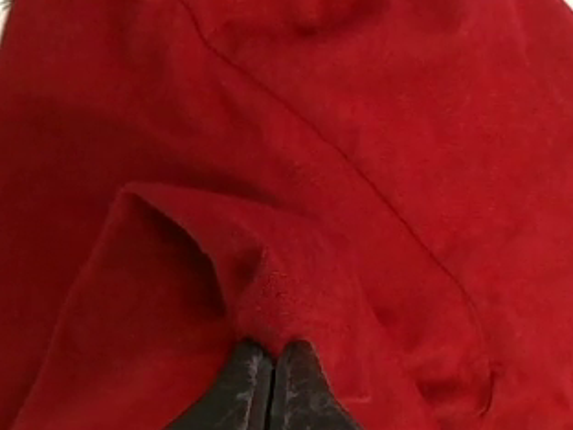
What's the distance to the point at column 151, row 203 from the camera position?
a. 11 in
b. 29 in
c. 7 in
d. 18 in

c

When you look at this photo, can you tell me which of the two, the point at column 261, row 195 or the point at column 33, row 149, is positioned farther away from the camera that took it?
a. the point at column 33, row 149
b. the point at column 261, row 195

b

what is distance of the point at column 96, row 190 to the camera
a. 11 in
b. 16 in
c. 7 in

c

Give me the depth of the point at column 226, row 184.
a. 5 in
b. 8 in

b

